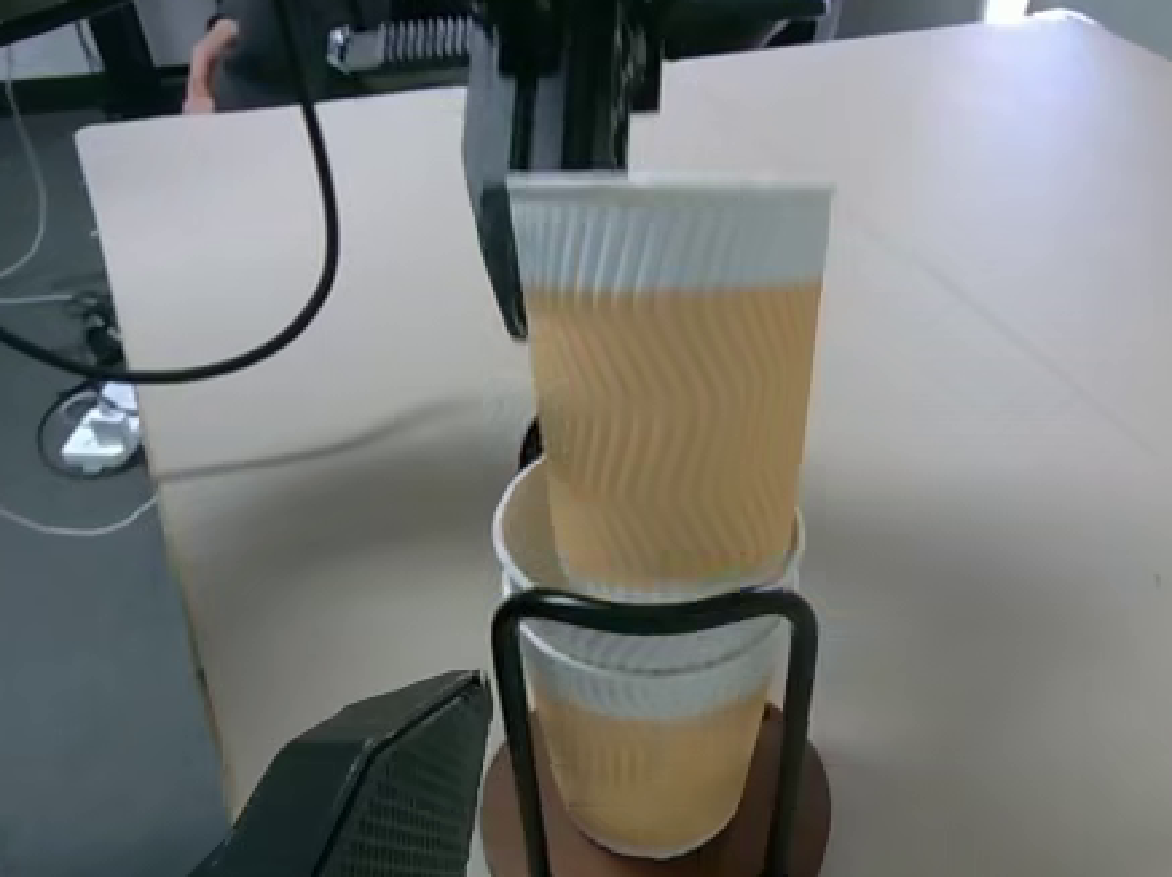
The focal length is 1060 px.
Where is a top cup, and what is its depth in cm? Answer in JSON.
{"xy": [671, 290], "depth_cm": 18.0}
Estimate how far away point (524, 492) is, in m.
0.237
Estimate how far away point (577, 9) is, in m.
0.218
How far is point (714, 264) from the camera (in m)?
0.179
